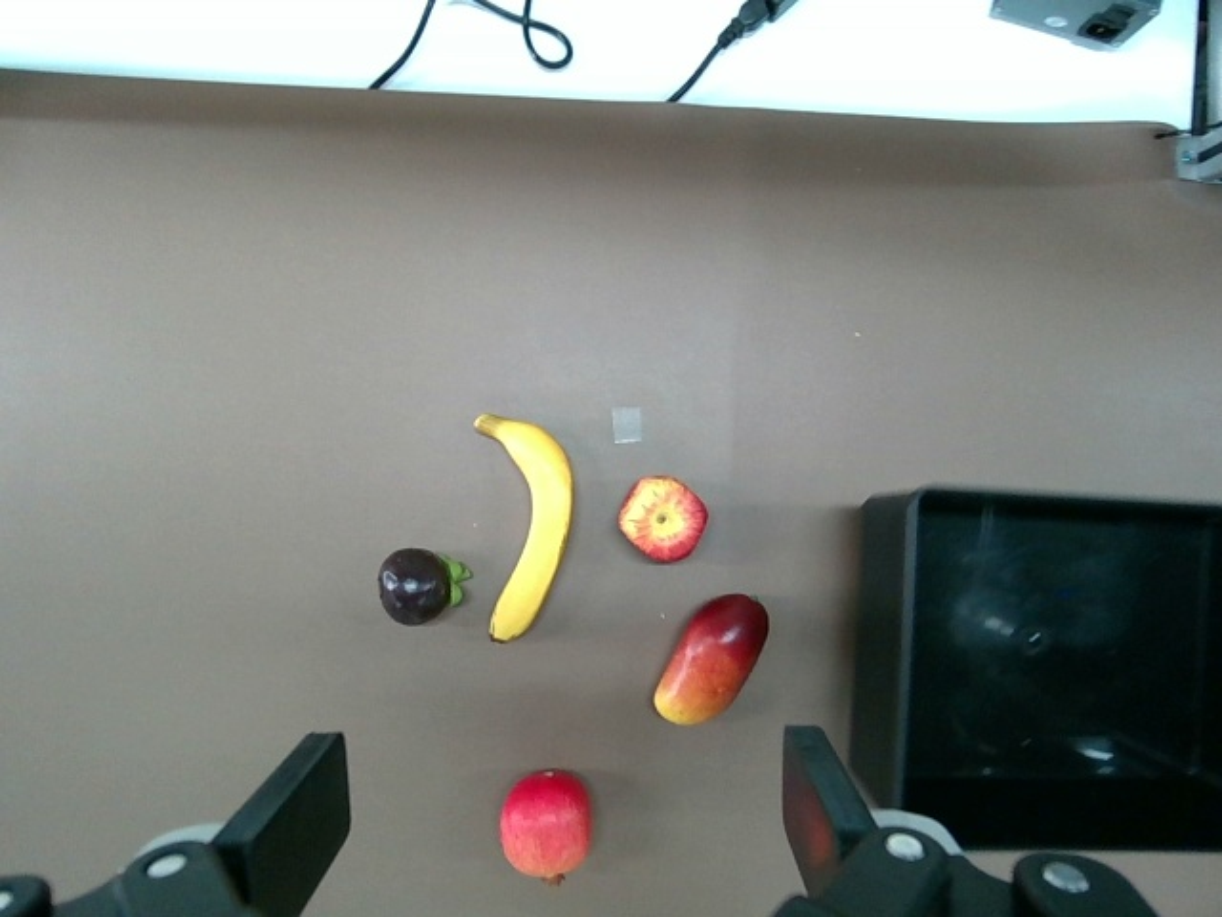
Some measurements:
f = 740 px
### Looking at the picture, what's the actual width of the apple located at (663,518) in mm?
66

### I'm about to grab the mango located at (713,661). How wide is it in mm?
64

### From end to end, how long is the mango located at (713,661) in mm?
119

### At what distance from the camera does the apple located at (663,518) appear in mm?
583

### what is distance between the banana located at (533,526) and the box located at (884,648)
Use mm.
294

